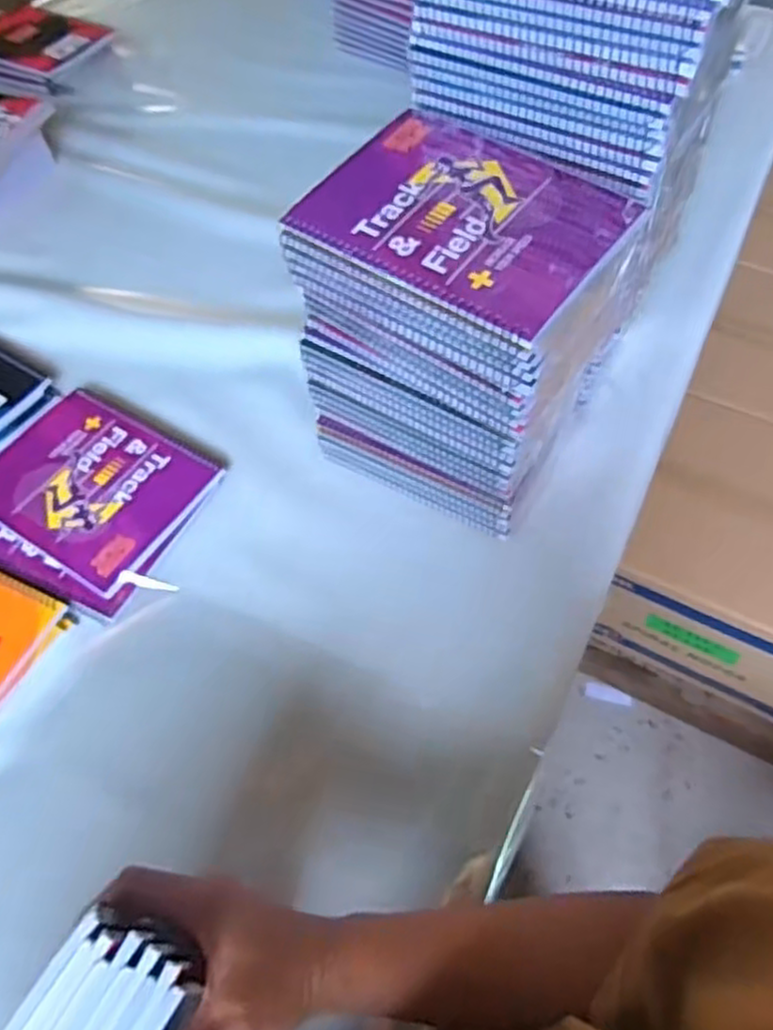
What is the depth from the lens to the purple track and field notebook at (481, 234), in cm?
48.4
